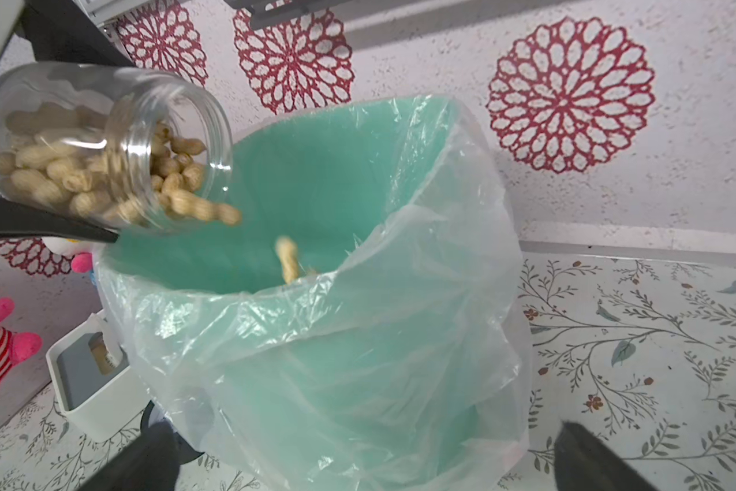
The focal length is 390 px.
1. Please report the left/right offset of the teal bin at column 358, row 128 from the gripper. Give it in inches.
left: 0.4 in
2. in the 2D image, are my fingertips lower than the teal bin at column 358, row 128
yes
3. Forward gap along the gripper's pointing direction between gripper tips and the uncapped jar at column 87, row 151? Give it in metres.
~0.115 m
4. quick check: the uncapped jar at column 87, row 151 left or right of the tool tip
left
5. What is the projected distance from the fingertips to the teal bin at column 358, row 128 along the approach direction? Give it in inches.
~10.6 in
